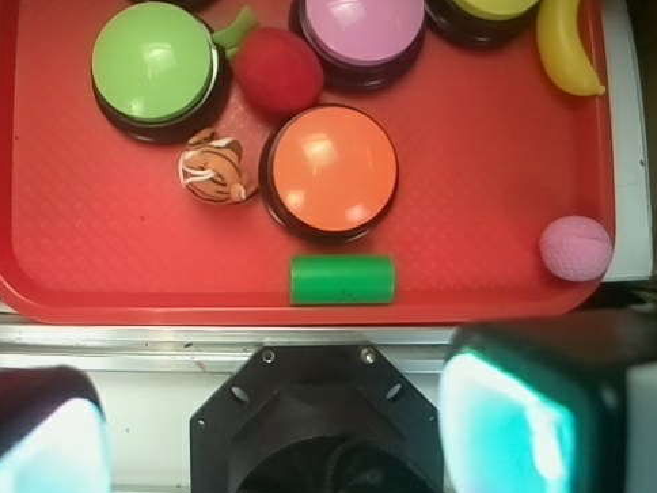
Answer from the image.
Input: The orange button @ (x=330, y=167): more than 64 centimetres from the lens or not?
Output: no
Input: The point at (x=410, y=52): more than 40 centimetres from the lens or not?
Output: no
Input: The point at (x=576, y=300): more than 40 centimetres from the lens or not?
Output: no
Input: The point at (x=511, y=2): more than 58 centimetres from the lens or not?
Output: no
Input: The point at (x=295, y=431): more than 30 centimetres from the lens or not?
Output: no
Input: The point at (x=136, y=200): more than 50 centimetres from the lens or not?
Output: no
